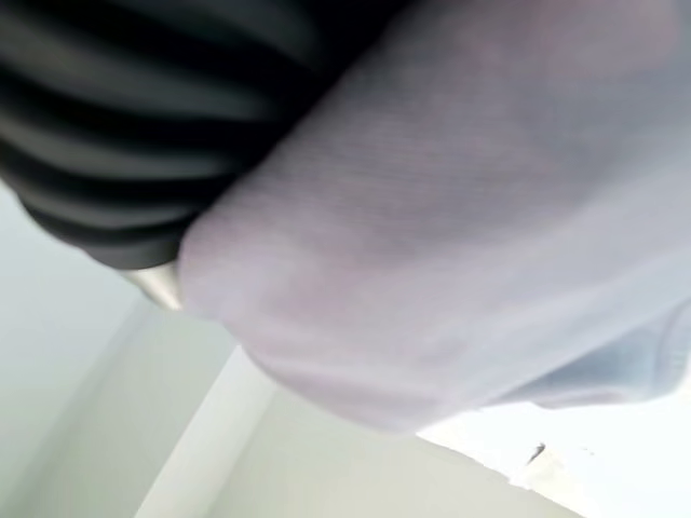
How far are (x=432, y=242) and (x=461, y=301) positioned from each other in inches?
0.57

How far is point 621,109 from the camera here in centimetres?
4.8

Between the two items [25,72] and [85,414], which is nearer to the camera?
[25,72]

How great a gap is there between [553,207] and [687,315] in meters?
0.06

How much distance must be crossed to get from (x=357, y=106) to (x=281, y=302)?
0.128 feet

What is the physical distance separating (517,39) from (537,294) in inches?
1.68

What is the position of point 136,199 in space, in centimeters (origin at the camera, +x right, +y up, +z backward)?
(-3.5, 1.4, -6.2)

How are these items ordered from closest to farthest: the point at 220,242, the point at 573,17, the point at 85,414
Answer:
the point at 573,17 < the point at 220,242 < the point at 85,414

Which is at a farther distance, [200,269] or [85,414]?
[85,414]

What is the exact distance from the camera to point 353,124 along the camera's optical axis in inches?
2.14

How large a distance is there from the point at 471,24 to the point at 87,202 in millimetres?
67

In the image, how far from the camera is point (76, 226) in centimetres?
6.5

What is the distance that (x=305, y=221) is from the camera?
60 mm

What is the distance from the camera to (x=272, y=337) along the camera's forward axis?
0.252 ft

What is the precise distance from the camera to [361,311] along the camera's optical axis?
66 mm

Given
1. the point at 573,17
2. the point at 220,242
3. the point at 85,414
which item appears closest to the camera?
the point at 573,17

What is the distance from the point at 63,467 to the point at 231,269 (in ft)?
5.42

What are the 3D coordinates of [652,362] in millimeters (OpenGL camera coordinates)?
(84, -22, -88)

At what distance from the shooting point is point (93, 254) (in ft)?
0.23

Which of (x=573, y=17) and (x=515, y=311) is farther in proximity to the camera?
(x=515, y=311)

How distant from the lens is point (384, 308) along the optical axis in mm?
65

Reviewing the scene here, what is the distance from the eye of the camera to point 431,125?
5.2cm

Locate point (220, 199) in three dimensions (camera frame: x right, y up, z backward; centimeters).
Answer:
(-2.1, 1.5, -6.5)
